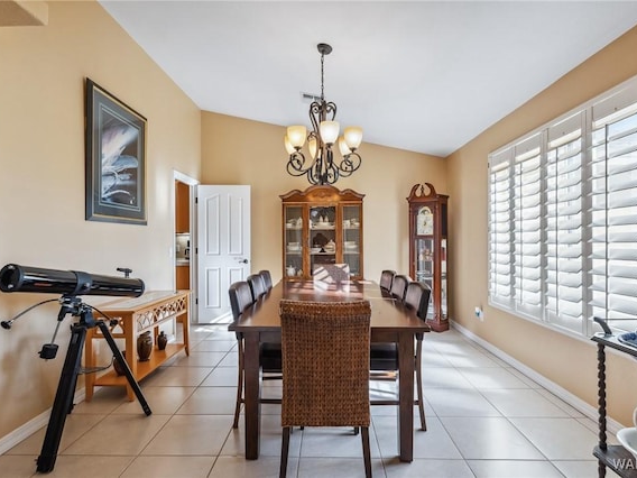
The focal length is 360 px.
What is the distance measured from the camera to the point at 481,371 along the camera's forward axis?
3202mm

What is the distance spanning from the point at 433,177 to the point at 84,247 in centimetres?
430

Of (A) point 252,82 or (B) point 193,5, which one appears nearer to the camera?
(B) point 193,5

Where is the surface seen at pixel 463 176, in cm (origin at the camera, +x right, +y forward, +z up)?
(181, 453, 78)

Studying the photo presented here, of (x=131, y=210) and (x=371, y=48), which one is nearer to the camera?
(x=371, y=48)

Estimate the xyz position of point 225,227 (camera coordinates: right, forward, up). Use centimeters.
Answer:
(-126, 490, 16)

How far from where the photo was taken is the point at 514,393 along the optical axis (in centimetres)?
276

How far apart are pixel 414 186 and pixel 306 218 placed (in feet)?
4.98

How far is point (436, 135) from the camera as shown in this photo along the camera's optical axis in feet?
14.2

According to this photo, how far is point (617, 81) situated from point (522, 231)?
1307 mm

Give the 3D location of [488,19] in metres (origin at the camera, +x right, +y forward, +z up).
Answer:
(1.03, 2.20, 1.33)

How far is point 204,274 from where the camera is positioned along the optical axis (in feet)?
16.1

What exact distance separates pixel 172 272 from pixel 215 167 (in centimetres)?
173

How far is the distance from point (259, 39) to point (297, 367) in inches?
101

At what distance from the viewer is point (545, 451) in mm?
1998

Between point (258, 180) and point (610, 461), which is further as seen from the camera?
point (258, 180)

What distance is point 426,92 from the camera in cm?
331

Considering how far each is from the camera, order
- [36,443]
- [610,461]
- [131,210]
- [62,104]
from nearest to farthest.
[610,461] → [36,443] → [62,104] → [131,210]

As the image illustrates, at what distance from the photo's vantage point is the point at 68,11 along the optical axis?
2.51 metres

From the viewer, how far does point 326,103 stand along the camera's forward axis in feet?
9.49

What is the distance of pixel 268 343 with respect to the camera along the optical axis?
225cm

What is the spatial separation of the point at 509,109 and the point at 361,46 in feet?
5.14

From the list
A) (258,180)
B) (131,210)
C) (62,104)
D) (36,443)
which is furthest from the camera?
(258,180)
